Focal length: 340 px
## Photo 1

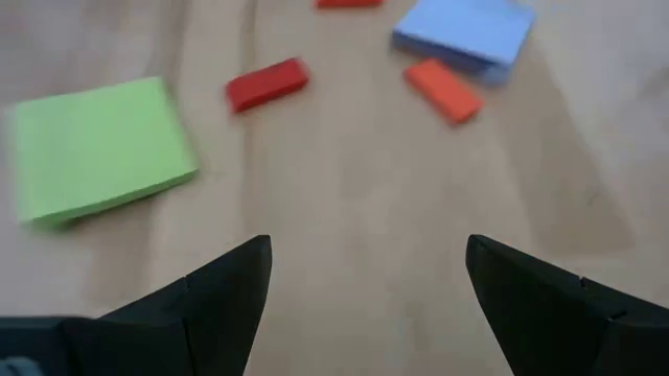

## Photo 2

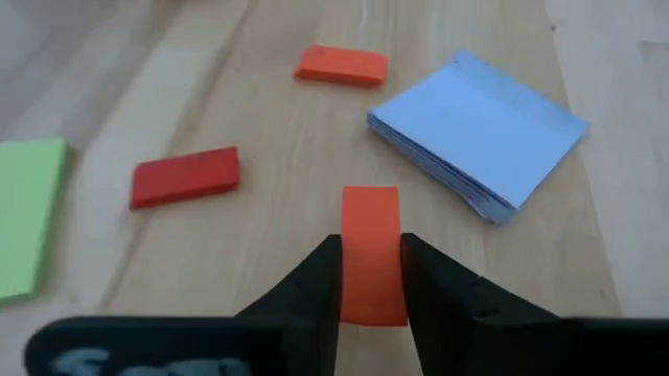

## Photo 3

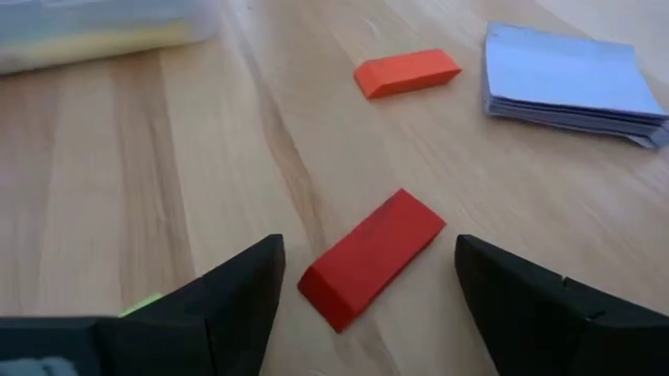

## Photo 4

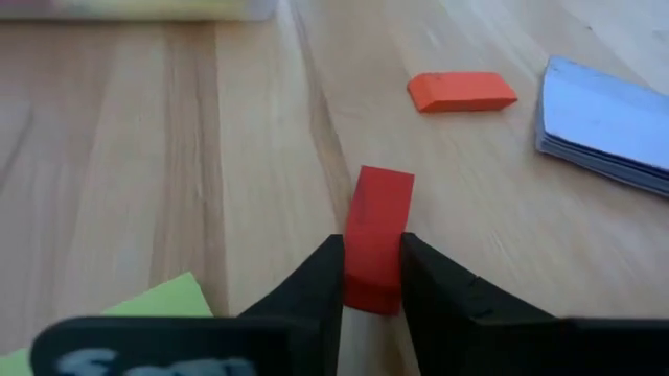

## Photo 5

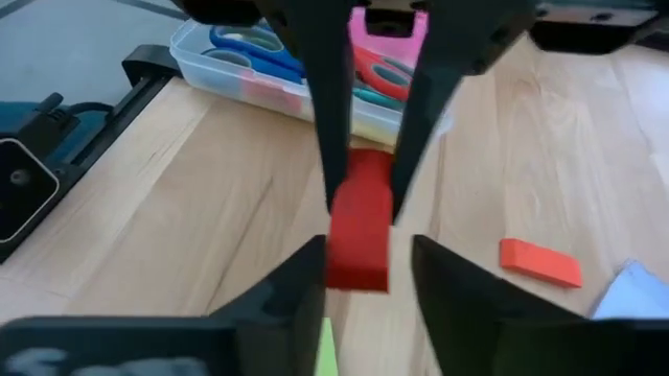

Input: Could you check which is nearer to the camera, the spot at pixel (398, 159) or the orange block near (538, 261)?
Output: spot at pixel (398, 159)
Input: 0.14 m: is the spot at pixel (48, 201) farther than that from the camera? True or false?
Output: True.
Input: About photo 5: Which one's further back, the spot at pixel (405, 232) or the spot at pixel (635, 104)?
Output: spot at pixel (635, 104)
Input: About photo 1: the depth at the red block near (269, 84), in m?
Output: 0.201
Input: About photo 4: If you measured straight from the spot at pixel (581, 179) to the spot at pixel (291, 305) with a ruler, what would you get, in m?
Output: 0.142
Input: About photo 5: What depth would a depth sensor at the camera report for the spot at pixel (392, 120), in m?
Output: 0.239
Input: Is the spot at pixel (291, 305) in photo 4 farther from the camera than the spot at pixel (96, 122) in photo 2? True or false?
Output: False.
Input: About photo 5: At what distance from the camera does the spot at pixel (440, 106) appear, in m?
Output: 0.109
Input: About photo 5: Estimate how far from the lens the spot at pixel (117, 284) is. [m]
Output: 0.179
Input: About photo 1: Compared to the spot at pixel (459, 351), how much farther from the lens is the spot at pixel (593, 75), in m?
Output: 0.068
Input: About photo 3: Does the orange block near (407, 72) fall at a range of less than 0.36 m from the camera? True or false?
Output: True.
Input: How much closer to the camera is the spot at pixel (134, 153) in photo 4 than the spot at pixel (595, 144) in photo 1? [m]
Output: 0.064
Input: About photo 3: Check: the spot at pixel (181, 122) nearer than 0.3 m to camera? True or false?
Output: True.
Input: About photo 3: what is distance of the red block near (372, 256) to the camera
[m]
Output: 0.106
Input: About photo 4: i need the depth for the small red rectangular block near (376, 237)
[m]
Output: 0.108
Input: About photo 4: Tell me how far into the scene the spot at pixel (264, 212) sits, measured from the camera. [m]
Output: 0.117
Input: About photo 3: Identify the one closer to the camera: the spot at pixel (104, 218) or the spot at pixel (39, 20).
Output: spot at pixel (104, 218)
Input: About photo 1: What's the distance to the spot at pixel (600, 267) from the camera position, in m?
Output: 0.158
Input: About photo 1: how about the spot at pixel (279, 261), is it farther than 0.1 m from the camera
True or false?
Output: True.
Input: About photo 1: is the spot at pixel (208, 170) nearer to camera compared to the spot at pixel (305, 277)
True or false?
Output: False.
